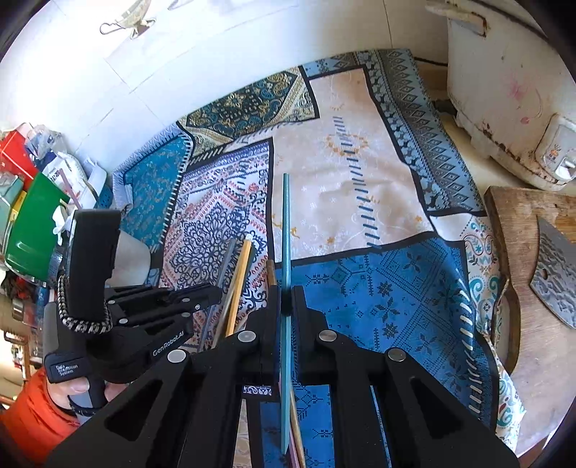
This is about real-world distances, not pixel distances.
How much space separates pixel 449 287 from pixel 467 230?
6.6cm

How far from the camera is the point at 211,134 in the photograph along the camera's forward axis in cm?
37.2

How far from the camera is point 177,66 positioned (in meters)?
0.251

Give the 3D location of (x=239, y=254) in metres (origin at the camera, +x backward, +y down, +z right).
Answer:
(-0.243, 0.018, -0.047)

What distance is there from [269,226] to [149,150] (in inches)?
13.95

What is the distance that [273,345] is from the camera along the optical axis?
0.251ft

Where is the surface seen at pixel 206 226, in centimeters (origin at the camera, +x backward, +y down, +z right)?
(-28.2, -1.5, -10.0)

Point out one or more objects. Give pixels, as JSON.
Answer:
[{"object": "white rice cooker", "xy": [511, 90]}, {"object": "teal chopstick", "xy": [286, 229]}, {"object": "wooden board", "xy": [518, 252]}, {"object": "cleaver", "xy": [553, 274]}]

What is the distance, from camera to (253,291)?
0.717 feet

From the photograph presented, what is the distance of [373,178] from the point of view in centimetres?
21.9

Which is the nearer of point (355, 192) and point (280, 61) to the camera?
point (355, 192)

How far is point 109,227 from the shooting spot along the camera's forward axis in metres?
0.092

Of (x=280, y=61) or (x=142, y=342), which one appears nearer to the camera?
(x=142, y=342)

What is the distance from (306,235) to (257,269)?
6.1cm

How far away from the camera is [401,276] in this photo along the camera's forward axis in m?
0.174

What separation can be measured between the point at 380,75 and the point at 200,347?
427mm

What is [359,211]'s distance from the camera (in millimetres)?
213

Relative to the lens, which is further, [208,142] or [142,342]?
[208,142]
